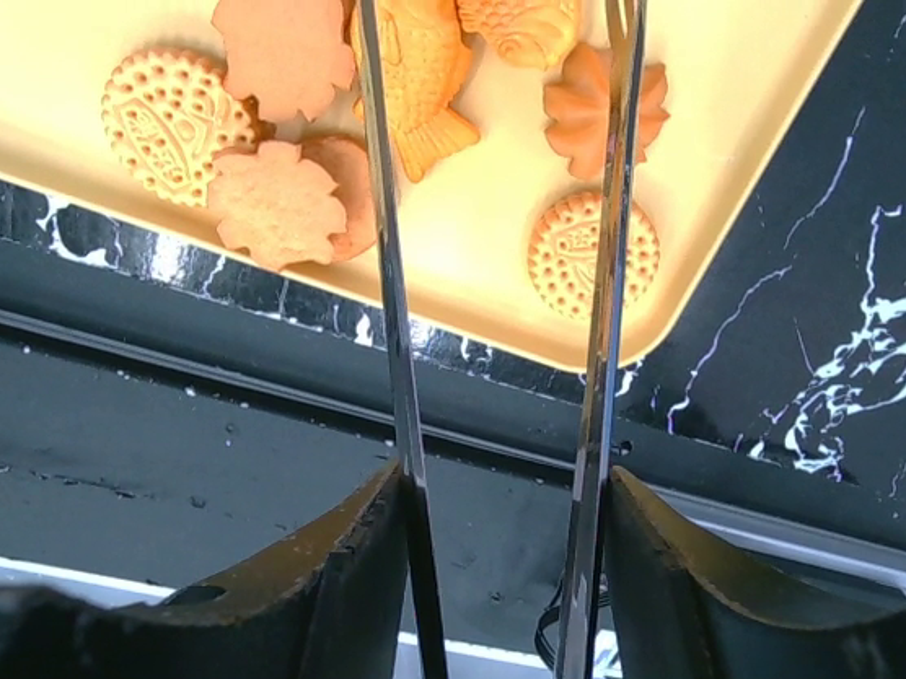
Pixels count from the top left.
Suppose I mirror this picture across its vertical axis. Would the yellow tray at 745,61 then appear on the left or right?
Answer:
left
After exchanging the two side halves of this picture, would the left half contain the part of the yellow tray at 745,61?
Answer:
yes
